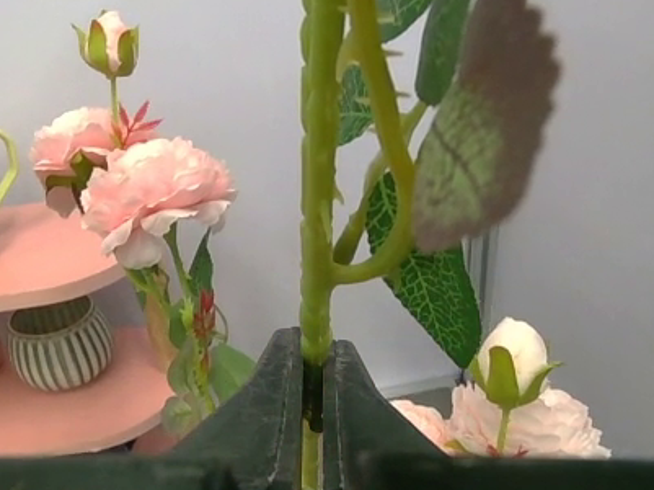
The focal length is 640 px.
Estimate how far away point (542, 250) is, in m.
0.679
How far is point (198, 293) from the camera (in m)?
0.328
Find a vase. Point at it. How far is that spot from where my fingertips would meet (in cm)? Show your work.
Where the fingertips would meet: pixel (313, 352), depth ≈ 14.9 cm
Vase: pixel (59, 342), depth ≈ 60.5 cm
Forward = object depth - fingertip depth = 60.5 - 14.9 = 45.6 cm
Right of the fingertips ≈ -25.0 cm
Down from the fingertips ≈ 4.5 cm
Distance = √(forward² + right² + down²) = √(45.6² + (-25.0)² + 4.5²) = 52.2 cm
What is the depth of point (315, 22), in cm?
8.9
